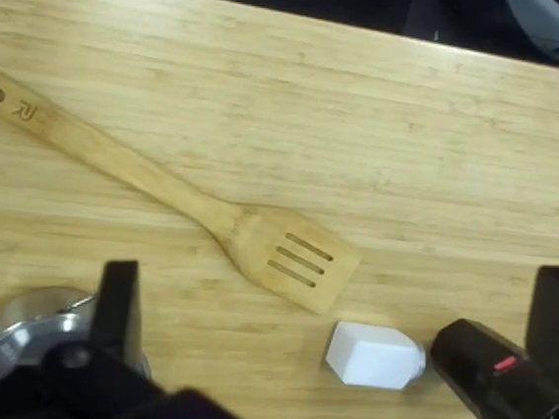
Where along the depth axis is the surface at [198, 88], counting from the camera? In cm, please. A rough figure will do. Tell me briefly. The surface at [198, 88] lies at roughly 46 centimetres from the camera.
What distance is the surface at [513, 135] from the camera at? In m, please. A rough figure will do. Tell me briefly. The surface at [513, 135] appears at a camera distance of 0.56 metres.
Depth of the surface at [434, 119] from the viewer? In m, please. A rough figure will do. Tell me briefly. The surface at [434, 119] sits 0.53 metres from the camera.
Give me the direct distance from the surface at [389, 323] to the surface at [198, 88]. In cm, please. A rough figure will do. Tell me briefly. As the crow flies, the surface at [389, 323] to the surface at [198, 88] is 25 centimetres.
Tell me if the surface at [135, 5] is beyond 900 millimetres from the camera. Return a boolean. false
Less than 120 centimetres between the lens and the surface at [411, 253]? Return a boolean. true
